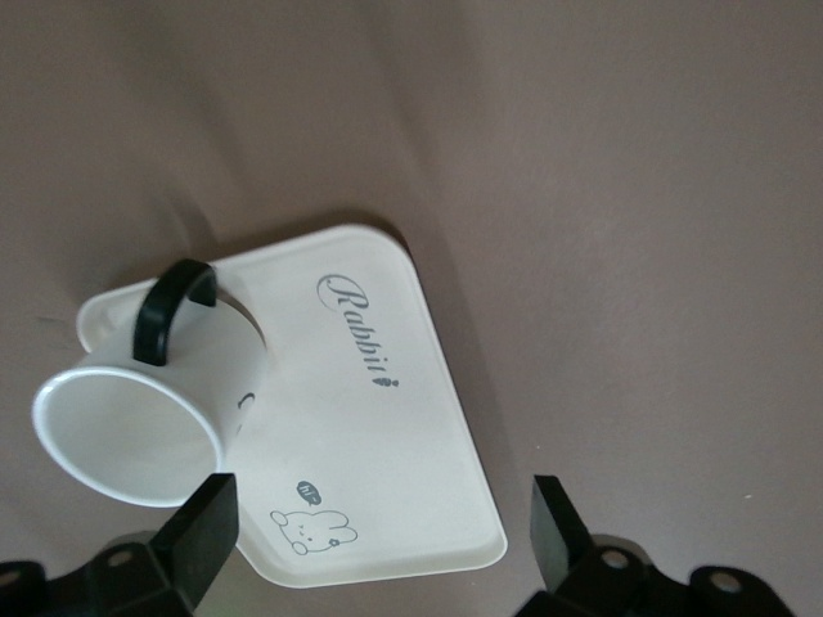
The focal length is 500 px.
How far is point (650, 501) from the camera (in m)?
0.37
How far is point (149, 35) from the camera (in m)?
0.23
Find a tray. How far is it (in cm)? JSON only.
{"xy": [352, 456], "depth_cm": 36.4}
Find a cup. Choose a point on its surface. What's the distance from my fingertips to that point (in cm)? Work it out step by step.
Where the fingertips would meet: at (384, 502), depth ≈ 16.4 cm
Cup: at (142, 420), depth ≈ 30.1 cm
Forward = object depth - fingertip depth = 30.1 - 16.4 = 13.7 cm
Right of the fingertips ≈ -15.6 cm
Down from the fingertips ≈ 0.3 cm
Total distance = √(forward² + right² + down²) = √(13.7² + (-15.6)² + 0.3²) = 20.8 cm
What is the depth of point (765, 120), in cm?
23.3
